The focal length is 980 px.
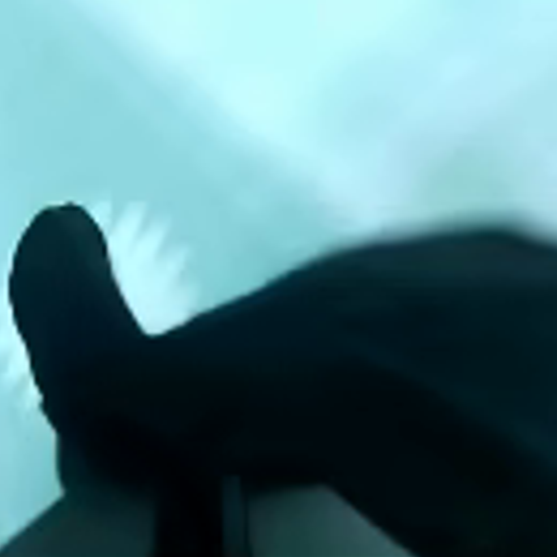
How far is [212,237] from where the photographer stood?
1.701 ft

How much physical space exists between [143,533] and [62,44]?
0.480 metres

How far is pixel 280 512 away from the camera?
148 millimetres

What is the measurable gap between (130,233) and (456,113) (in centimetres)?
18.2

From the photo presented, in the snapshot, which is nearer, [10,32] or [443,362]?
[443,362]

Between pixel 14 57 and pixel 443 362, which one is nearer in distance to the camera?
pixel 443 362

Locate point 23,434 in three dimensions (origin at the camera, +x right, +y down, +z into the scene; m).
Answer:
(-0.139, 0.086, 0.530)

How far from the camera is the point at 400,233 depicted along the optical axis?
486 mm

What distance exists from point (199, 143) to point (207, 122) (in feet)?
0.042

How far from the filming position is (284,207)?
1.668ft

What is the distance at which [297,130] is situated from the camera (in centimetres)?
51.6

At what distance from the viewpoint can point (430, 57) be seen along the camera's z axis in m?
0.505

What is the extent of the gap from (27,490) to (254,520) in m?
0.402

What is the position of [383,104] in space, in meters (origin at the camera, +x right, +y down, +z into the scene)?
(0.053, -0.089, 0.506)

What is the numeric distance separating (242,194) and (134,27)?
0.416 feet

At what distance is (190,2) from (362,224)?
0.561 feet

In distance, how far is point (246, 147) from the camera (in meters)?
0.523

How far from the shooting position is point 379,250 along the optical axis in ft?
1.558

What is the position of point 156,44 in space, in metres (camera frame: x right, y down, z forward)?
(-0.069, -0.133, 0.554)

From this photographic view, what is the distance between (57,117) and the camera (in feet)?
1.847
